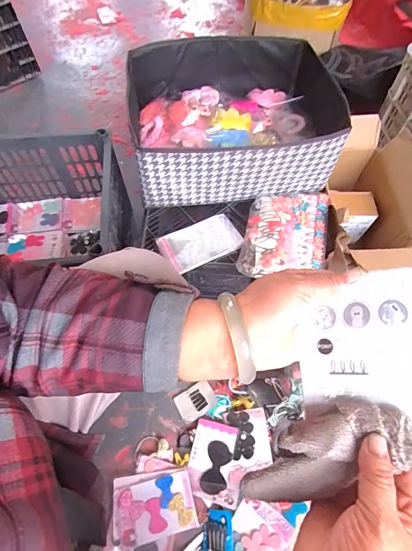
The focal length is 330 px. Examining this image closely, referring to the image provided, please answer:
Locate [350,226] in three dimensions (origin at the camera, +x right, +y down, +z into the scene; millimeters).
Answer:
(368, -125, 852)

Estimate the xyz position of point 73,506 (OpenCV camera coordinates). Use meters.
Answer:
(-0.117, 0.205, 0.298)

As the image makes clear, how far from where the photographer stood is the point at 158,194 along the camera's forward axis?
2.292ft

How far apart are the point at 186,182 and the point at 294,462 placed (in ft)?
1.75

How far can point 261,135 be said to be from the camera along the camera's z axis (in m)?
0.74

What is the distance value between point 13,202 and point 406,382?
3.253 feet

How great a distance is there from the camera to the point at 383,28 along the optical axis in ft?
4.38

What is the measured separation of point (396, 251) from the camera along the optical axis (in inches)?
28.66

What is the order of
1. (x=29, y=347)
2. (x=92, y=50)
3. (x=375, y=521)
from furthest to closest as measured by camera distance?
(x=92, y=50) > (x=29, y=347) > (x=375, y=521)

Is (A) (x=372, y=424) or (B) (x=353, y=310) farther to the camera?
(B) (x=353, y=310)

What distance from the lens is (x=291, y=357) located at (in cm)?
28.3

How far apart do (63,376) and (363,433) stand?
23.8 cm

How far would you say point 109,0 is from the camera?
145.5 cm

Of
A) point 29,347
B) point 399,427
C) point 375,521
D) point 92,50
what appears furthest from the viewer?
point 92,50

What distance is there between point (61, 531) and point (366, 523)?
7.90 inches

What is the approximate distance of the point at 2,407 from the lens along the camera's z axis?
0.23m

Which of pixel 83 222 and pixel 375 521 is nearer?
pixel 375 521

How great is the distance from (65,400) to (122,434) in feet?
1.38

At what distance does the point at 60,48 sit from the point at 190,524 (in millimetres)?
1691

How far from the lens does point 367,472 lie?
0.764 ft

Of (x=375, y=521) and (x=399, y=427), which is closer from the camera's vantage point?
(x=375, y=521)

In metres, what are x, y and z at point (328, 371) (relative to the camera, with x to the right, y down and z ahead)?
(0.101, 0.080, 0.278)

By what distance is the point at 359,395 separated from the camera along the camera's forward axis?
26.5cm
